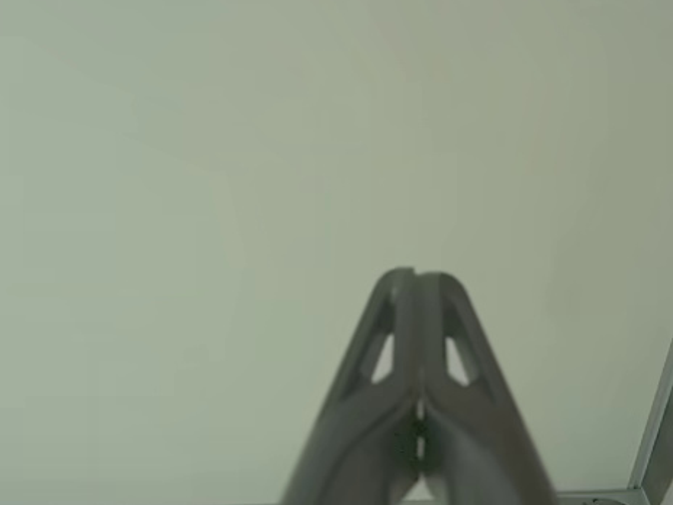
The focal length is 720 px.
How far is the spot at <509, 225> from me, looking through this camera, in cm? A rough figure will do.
about 80 cm

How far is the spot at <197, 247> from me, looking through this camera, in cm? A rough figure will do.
about 82 cm

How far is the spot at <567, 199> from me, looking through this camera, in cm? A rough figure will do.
about 78 cm

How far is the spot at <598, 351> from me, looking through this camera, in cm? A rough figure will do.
about 90 cm

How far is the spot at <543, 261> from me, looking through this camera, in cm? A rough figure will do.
about 83 cm

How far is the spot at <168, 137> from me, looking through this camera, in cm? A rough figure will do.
about 75 cm

